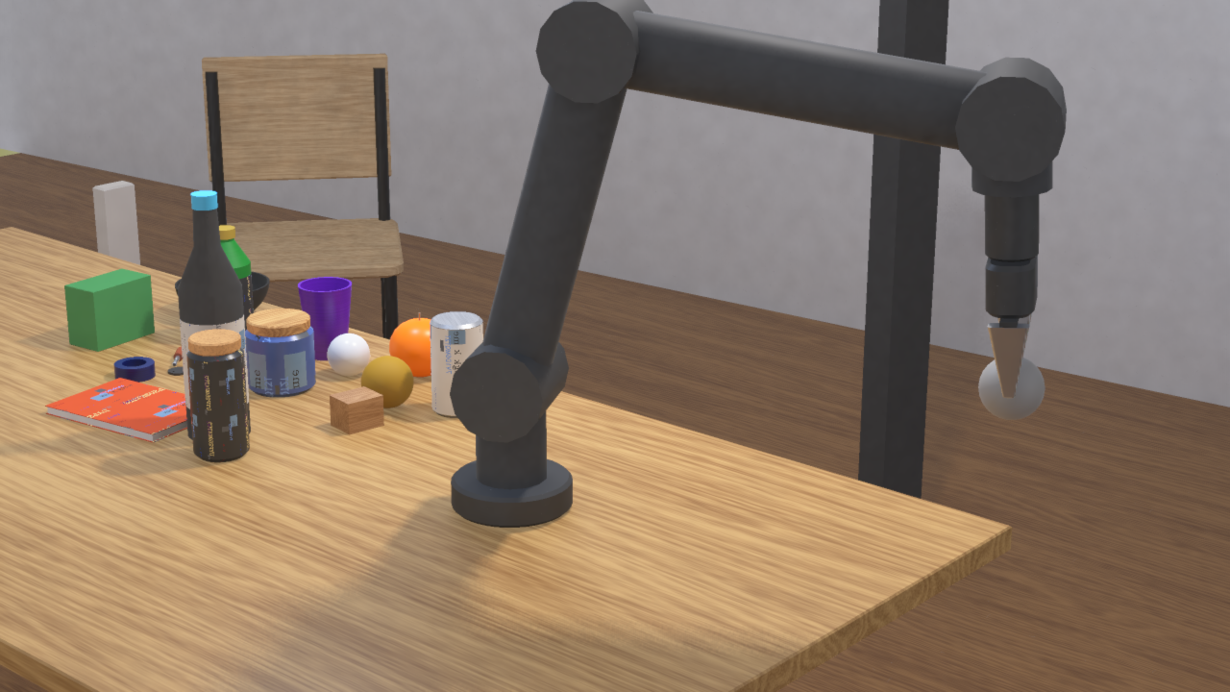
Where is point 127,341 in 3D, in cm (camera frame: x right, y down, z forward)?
(-68.4, -0.6, 270.9)

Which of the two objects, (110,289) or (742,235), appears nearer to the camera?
(110,289)

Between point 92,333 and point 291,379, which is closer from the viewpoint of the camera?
point 291,379

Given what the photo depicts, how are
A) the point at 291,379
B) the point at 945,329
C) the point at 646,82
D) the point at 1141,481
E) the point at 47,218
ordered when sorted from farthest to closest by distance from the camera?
the point at 47,218 > the point at 945,329 > the point at 1141,481 > the point at 291,379 > the point at 646,82

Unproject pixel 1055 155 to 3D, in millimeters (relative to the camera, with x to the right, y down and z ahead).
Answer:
(421, -182, 1844)

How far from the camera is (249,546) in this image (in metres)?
2.049

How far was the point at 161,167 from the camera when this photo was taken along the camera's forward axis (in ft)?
22.570

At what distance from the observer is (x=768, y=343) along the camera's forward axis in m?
5.156

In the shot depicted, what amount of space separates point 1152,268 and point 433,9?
7.786 ft

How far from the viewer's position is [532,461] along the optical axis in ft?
6.922

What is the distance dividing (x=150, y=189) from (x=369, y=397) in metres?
4.654

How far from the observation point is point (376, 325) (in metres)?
5.300

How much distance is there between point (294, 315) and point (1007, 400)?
98.7 cm

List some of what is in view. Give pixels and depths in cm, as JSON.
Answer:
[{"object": "box", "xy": [110, 309], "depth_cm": 267.2}, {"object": "can", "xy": [451, 353], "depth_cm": 239.2}]

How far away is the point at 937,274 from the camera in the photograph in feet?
16.697

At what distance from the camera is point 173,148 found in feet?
22.360

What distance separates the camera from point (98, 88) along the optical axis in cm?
698.3

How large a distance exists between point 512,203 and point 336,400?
358.5 centimetres
